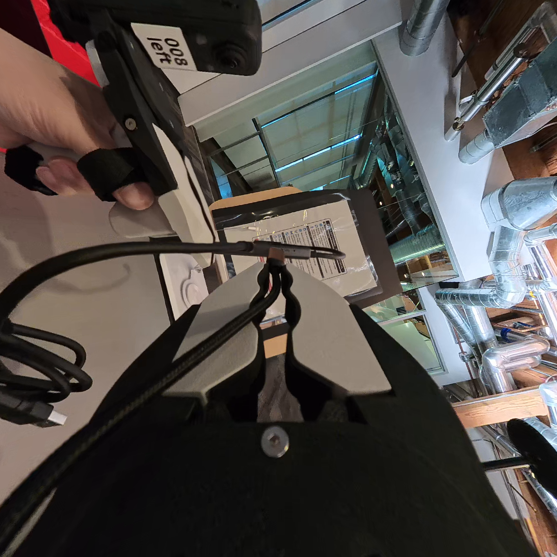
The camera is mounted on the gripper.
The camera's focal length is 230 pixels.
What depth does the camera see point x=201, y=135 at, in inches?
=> 130.3 inches
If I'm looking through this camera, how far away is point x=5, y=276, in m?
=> 0.251 meters
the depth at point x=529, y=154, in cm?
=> 237.5 centimeters
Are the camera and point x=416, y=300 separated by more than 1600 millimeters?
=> yes
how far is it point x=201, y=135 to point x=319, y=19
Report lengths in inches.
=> 75.3 inches
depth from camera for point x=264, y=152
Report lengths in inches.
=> 176.6 inches
